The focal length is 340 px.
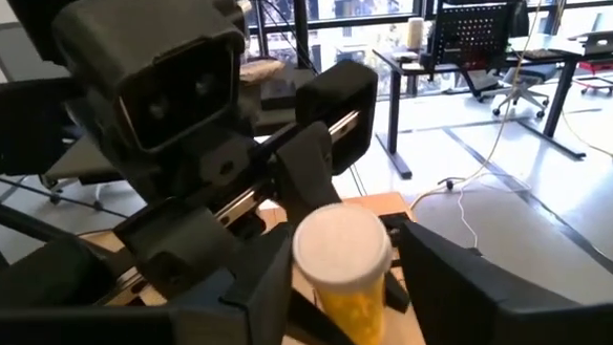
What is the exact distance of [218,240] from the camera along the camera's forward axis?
12.2cm

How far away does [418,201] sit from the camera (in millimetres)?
2204

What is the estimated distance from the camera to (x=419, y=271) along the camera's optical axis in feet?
0.29

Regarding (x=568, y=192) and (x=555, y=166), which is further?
(x=555, y=166)

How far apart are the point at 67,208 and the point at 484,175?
2.93m

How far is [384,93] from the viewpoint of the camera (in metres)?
3.71

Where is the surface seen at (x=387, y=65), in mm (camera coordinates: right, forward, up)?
(584, 2415, 765)

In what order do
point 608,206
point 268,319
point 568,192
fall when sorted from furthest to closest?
point 568,192, point 608,206, point 268,319

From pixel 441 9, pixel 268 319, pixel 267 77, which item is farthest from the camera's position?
pixel 441 9

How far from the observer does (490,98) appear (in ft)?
11.83

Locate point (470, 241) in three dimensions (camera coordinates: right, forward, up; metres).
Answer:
(0.921, 1.859, -0.388)

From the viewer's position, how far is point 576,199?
6.904ft

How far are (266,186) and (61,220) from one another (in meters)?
2.60

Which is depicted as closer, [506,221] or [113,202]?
[506,221]

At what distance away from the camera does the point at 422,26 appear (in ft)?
8.71

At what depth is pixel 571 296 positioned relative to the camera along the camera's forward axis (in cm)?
150.3

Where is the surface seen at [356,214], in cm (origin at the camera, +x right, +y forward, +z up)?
(1.5, 10.1, -1.3)

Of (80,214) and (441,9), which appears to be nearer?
(441,9)

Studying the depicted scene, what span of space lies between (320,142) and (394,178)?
236.8 cm

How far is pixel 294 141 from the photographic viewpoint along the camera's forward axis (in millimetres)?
163

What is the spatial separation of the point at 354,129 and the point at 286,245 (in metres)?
0.11

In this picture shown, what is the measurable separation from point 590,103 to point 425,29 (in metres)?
2.09

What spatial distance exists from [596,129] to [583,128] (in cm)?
10.2
